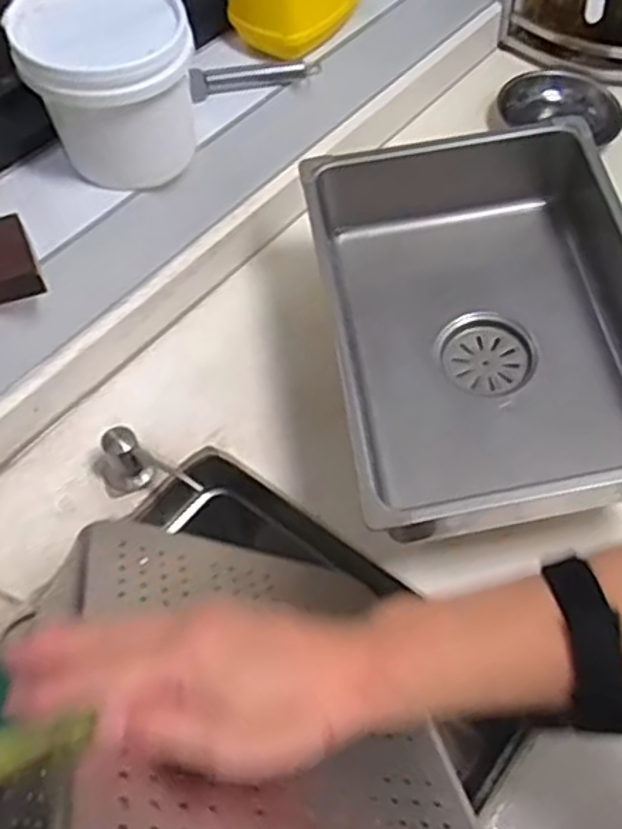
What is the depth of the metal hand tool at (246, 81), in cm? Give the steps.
Edge pixels: (190, 87), (319, 63)
Real size across the view ≈ 12.1 cm
Apparent size = sqrt((319 - 190)^2 + (87 - 63)^2) = 131 px
Focal length ≈ 800 px
Depth = focal length * real size / apparent size = 800 * 12.1 / 131 = 73.9 cm
